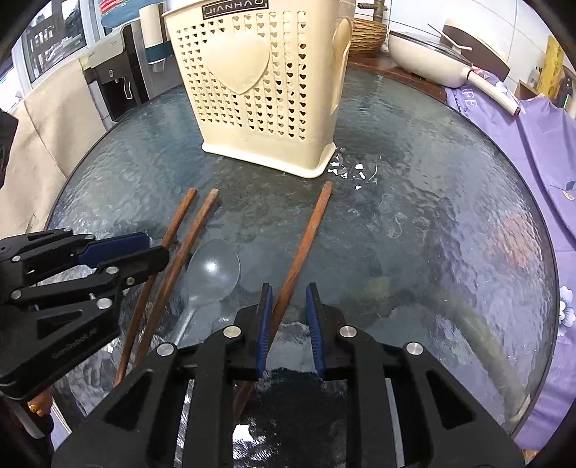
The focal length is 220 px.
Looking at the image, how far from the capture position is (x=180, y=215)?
16.6 cm

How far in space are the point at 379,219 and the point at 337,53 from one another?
12.7cm

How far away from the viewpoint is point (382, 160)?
206 mm

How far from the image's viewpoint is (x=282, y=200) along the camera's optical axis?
17.5 centimetres

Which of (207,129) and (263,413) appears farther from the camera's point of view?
(207,129)

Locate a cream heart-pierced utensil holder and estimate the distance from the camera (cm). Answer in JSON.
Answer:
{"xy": [260, 82], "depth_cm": 12.8}

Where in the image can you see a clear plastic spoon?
(214, 268)

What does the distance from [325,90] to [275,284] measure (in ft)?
0.428

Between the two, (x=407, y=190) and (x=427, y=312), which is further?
(x=407, y=190)

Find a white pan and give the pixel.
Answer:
[425, 53]

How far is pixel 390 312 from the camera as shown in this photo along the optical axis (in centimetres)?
12.4

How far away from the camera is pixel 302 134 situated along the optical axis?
0.155 m

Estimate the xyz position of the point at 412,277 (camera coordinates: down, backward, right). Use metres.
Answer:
(0.032, -0.136, 0.088)

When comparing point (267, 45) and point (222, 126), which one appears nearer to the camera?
point (267, 45)

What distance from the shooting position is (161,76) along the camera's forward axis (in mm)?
580

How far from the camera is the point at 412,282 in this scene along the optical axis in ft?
0.440

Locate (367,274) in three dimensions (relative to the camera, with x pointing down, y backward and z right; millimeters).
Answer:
(28, -139, 53)

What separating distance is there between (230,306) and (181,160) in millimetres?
168

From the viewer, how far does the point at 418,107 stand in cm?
30.8

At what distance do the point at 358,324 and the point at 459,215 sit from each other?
0.496 feet
